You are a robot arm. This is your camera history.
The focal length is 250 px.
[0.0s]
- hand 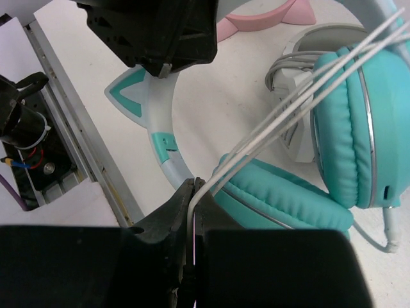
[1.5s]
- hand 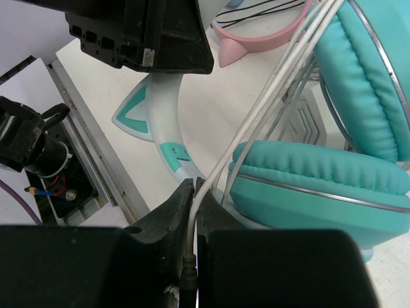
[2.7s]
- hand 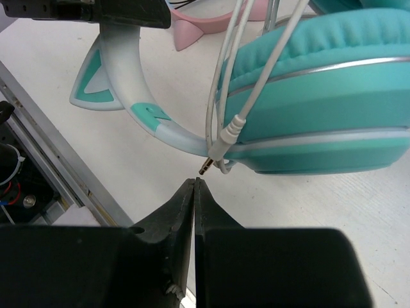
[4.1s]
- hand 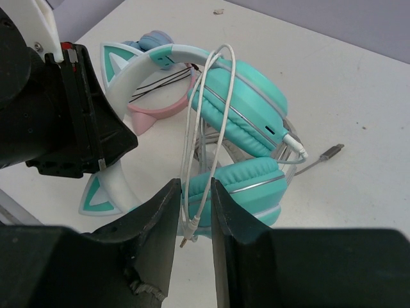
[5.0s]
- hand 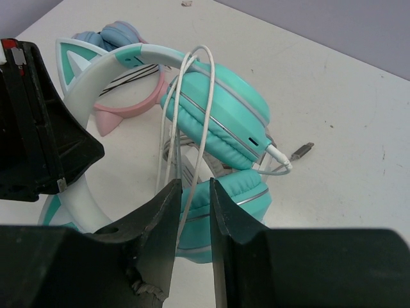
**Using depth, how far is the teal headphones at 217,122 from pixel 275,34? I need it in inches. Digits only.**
21.5

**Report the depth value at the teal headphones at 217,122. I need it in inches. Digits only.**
6.7

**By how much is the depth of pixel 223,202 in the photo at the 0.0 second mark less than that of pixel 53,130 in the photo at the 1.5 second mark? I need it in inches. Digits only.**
12.3

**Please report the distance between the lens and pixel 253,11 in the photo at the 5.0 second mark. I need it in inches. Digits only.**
24.7

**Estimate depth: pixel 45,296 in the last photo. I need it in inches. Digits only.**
1.3

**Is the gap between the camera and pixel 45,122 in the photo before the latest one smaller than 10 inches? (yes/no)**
Yes.

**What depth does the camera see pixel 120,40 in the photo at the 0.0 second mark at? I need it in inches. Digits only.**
5.5

